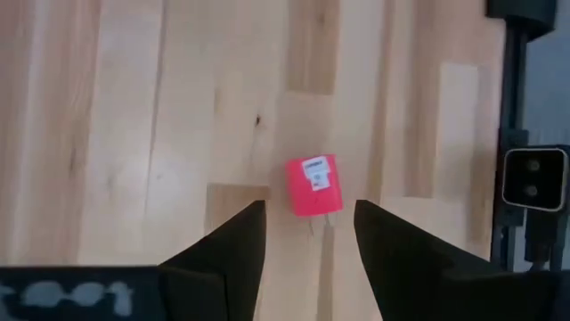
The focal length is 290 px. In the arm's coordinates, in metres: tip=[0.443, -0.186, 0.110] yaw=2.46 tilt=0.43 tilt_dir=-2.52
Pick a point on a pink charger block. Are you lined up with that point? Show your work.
Pink charger block: at (313, 185)
Where the gripper would land: (283, 198)
Offset right in the picture ≈ 0.017 m
Offset up in the picture ≈ 0.010 m
Picture right, in the arm's axes = (cos(yaw), sin(yaw)) = (cos(2.46), sin(2.46)) = (-0.777, 0.630)
Picture up, in the arm's axes = (-sin(yaw), cos(yaw)) = (-0.630, -0.777)
Move = offset right × picture right + offset up × picture up = 0.017 × (-0.777, 0.630) + 0.010 × (-0.630, -0.777) = (-0.020, 0.003) m
New position = tip + move = (0.443, -0.186) + (-0.020, 0.003) = (0.423, -0.183) m
Distance to move = √((-0.020)² + 0.003²) = 0.02022 m
Lined up (within 0.02 m)? 0.02022 ≥ 0.02, so no
